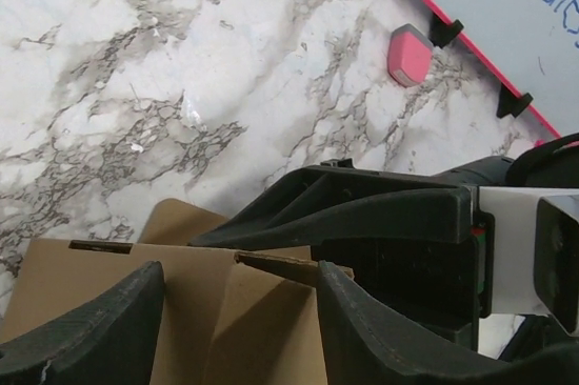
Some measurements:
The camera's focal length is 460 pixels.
Question: Which side should the gripper move toward to decrease its distance from the pink eraser at 410,51?
Answer: right

Question: Suppose the gripper extends 80 cm forward. Do the fingertips end up beyond the point level with the pink eraser at 410,51?
Answer: yes

